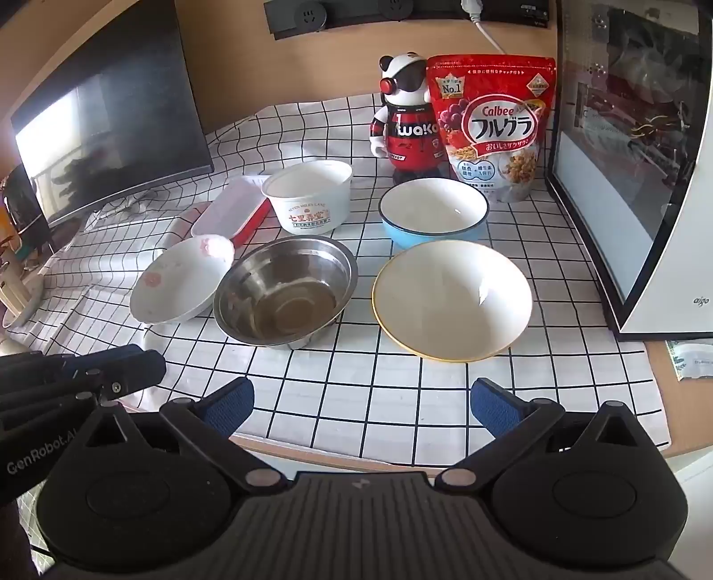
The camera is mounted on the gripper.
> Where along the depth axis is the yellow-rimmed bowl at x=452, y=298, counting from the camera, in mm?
352 mm
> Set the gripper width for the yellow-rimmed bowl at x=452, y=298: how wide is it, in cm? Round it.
16 cm
